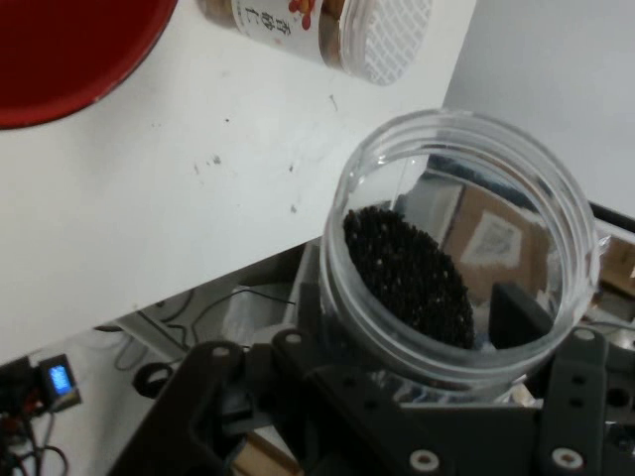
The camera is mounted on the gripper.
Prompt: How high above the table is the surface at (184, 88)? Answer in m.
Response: Its height is 0.000 m.

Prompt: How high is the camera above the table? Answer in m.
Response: It's 0.265 m up.

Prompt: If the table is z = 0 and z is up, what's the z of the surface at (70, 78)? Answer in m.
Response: It's 0.054 m up.

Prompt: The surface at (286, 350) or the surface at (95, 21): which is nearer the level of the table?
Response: It's the surface at (95, 21).

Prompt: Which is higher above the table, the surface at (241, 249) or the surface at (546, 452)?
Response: The surface at (546, 452) is higher.

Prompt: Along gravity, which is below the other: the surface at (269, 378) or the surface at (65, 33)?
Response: The surface at (65, 33) is lower.

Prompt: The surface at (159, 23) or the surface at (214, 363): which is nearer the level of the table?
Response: The surface at (159, 23) is lower.

